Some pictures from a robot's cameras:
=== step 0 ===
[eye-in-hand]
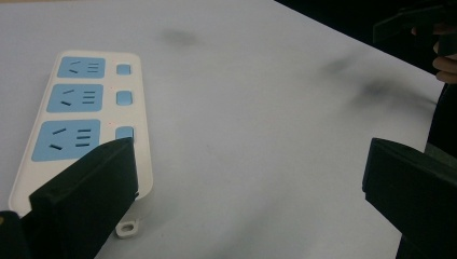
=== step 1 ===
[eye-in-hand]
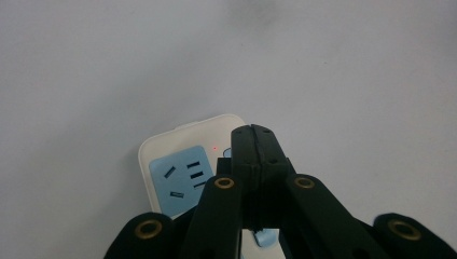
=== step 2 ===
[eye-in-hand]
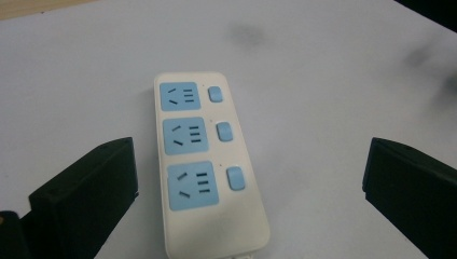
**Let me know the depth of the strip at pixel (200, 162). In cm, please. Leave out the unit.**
18.3

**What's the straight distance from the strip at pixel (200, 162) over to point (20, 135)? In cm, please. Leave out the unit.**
15.8

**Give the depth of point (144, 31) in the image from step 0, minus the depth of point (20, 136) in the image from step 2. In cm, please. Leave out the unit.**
13.7

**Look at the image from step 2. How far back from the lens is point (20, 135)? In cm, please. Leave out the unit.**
19.8

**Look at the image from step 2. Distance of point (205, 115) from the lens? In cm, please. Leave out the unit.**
20.7

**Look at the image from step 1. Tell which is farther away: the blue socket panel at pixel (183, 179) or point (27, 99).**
point (27, 99)

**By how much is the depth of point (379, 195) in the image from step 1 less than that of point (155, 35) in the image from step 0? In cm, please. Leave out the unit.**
15.6

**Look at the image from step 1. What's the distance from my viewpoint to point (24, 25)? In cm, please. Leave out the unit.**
19.0

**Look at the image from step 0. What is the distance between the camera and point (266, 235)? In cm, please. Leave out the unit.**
16.6

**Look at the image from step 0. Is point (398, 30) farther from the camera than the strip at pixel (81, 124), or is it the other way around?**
point (398, 30)

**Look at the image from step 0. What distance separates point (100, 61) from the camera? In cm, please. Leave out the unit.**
21.6

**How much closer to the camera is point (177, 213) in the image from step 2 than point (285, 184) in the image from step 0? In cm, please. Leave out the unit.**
4.4

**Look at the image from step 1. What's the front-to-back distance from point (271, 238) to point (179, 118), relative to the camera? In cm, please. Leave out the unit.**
4.4

